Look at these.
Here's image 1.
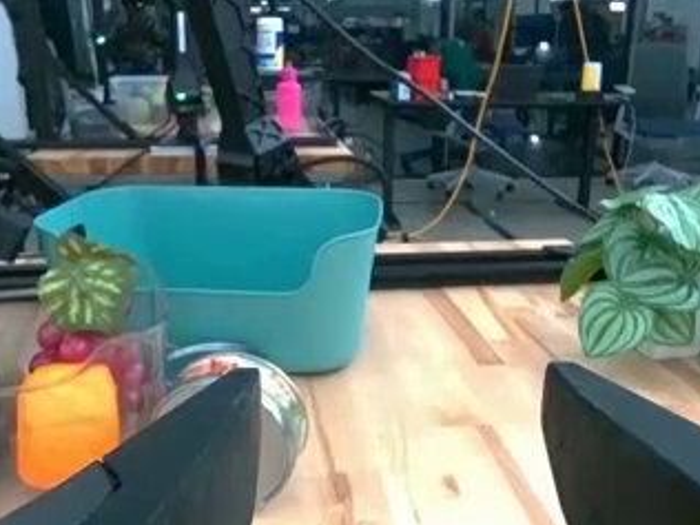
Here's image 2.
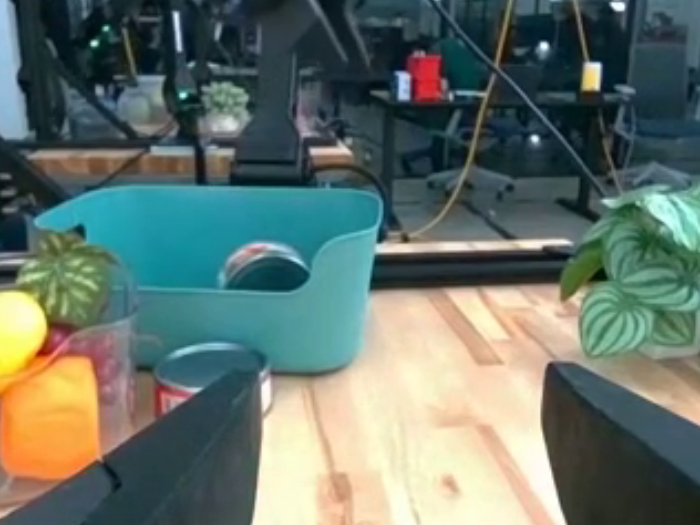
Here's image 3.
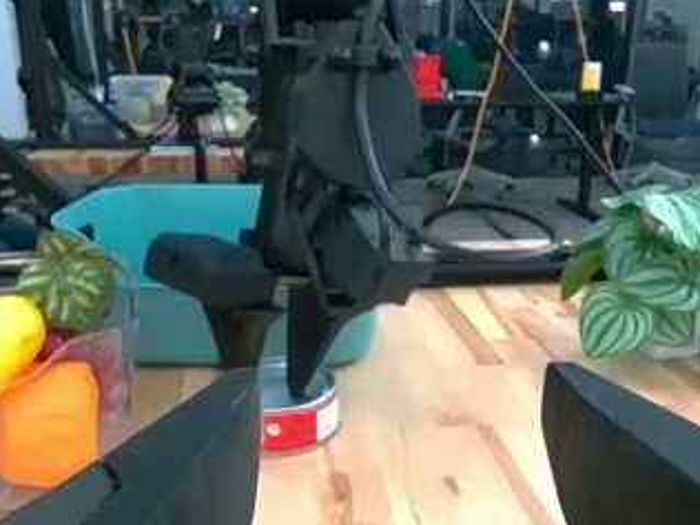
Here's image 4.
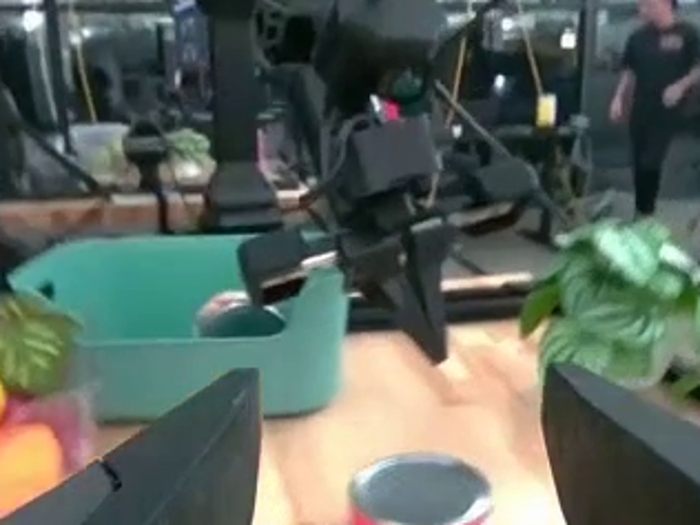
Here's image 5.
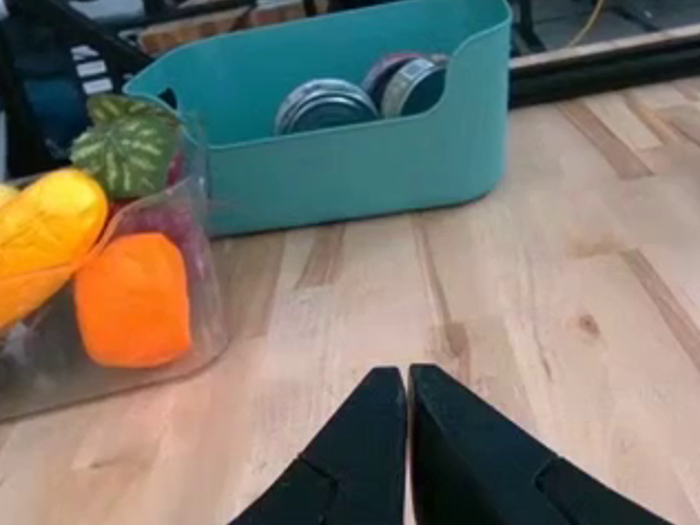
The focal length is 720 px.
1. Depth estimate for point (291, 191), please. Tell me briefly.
Depth: 51.8 centimetres.
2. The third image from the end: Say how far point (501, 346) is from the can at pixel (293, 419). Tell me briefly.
Roughly 24.7 centimetres.
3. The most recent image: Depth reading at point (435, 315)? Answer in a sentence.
It's about 39.9 centimetres away.
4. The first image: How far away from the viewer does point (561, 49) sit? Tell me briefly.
Maybe 435.9 centimetres.
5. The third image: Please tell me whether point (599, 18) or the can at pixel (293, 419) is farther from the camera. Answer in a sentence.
Point (599, 18) lies farther out.
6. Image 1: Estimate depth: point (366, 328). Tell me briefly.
67.6 centimetres or so.
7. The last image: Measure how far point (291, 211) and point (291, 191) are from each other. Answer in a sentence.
It comes to 1.7 centimetres.
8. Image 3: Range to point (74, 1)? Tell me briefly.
Estimated at 267.3 centimetres.
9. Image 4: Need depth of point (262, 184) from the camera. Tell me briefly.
Around 73.9 centimetres.
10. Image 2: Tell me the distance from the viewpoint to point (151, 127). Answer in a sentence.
I'd say 189.2 centimetres.
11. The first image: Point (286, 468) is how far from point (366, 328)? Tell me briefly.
roughly 28.7 centimetres
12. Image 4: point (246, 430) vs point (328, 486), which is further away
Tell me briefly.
Point (328, 486), I'd say.
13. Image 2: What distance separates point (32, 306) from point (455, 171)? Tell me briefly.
About 450.4 centimetres, straight-line.
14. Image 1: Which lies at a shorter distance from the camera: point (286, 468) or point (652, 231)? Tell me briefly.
Point (286, 468), by the look of it.
